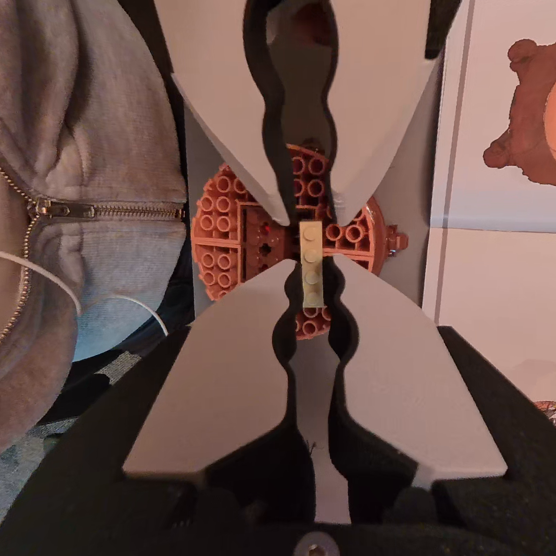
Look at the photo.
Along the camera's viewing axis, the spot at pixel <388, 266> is 194mm out.
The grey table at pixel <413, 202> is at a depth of 184mm.
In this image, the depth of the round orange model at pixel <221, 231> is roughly 174mm.
